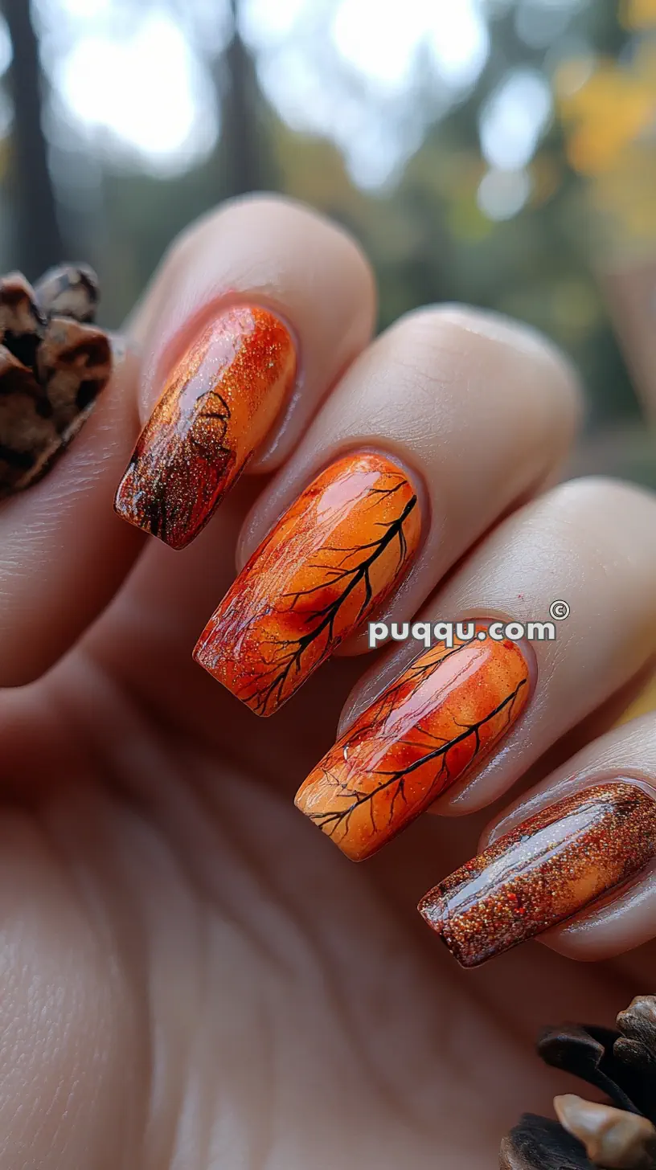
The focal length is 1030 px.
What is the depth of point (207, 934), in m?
0.10
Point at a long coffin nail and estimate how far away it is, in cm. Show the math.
Position in the image: (312, 580)
Endpoints: (227, 688), (399, 468)
Apparent span = √((399 - 227)² + (688 - 468)²) = 279 px
Real span ≈ 2.3 cm
Distance from the camera = focal length · real span / apparent span = 1030 · 2.3 / 279 = 8.5 cm
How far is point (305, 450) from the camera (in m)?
0.09
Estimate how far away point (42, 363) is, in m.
0.08
